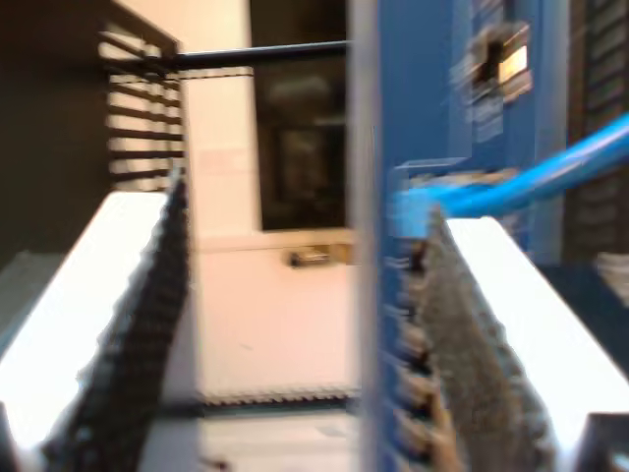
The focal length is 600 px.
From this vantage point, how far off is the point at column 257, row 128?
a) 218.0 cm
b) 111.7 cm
b
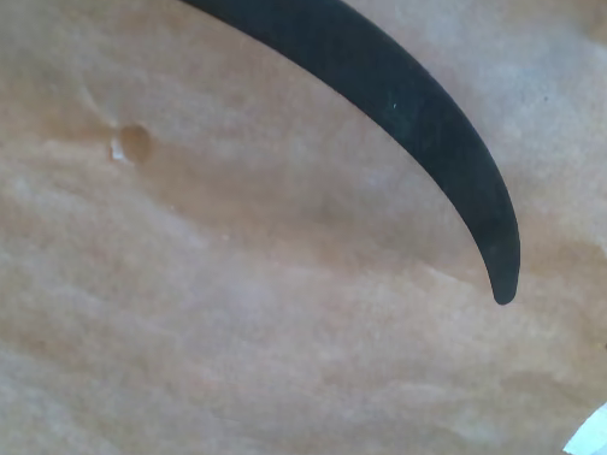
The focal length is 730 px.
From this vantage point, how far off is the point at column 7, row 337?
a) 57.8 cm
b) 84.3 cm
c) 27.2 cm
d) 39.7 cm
c
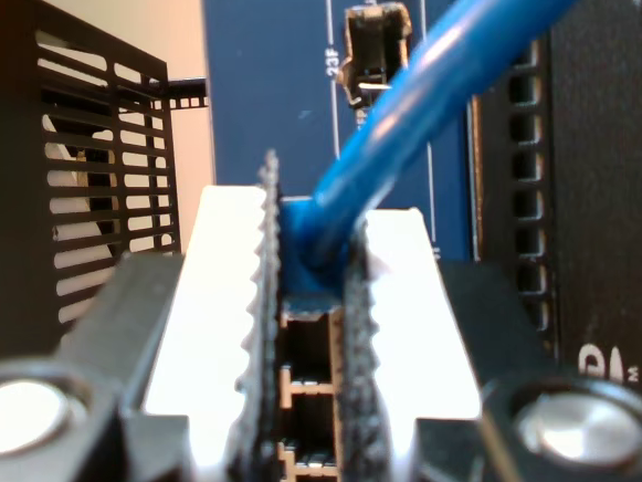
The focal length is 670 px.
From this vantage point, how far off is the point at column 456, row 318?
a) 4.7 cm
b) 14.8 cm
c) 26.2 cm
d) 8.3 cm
d
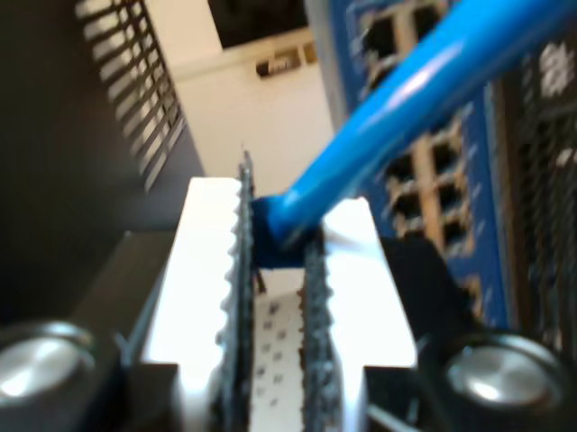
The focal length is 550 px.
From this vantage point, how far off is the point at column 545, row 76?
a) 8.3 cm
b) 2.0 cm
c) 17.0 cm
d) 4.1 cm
c
